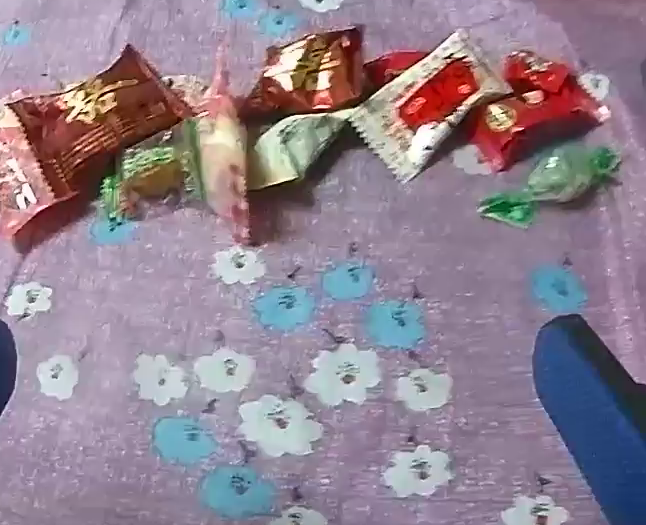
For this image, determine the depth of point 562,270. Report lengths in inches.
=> It's 9.2 inches away.
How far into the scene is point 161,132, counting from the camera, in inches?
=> 9.9 inches, roughly.
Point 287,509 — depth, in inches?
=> Approximately 7.4 inches.
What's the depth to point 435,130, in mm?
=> It's about 261 millimetres away.
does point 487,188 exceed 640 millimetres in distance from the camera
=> no
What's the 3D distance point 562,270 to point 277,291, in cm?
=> My estimate is 11.3 centimetres.
